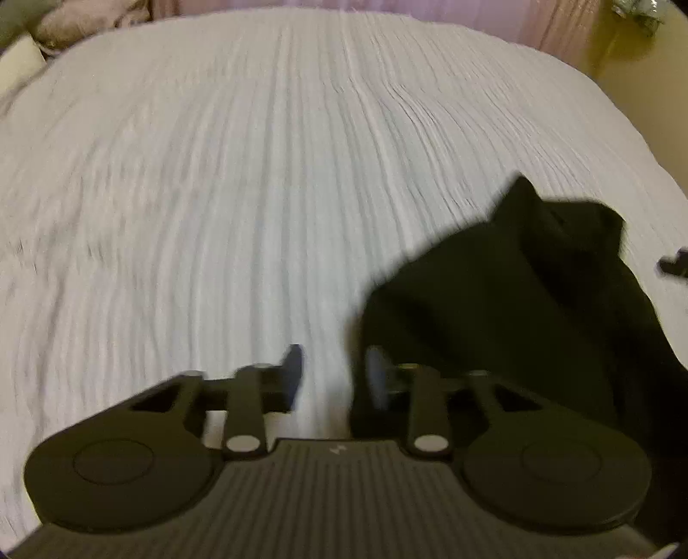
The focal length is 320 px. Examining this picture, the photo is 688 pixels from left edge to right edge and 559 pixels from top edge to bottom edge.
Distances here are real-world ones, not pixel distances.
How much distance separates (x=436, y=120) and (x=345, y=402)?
0.341 metres

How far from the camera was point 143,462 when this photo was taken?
0.046 meters

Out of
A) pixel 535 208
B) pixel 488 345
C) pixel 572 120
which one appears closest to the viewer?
pixel 488 345

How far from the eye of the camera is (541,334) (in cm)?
20.8

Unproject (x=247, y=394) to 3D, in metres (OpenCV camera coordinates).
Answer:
(-0.026, 0.032, 0.081)

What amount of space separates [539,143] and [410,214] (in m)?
0.294

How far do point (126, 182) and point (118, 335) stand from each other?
6.28 inches

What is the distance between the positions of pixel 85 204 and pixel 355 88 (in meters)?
0.351

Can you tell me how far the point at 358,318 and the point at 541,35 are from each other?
1.703 metres

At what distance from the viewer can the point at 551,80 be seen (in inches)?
22.07

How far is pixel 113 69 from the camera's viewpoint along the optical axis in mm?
381

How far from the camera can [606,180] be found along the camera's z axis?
14.66 inches

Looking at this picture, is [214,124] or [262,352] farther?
[214,124]

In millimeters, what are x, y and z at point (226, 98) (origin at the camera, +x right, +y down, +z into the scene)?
(-143, -220, 335)

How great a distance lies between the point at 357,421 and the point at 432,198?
204 millimetres

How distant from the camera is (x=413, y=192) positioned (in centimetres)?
28.4

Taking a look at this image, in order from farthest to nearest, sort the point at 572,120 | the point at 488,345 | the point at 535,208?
the point at 572,120 → the point at 535,208 → the point at 488,345

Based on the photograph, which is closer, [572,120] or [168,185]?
[168,185]

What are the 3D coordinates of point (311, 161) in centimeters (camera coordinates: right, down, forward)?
(-2.9, -10.8, 28.9)

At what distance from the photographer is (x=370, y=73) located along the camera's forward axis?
0.403m

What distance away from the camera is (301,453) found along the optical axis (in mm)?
57

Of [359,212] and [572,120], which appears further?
[572,120]

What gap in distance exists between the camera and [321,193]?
0.270 metres
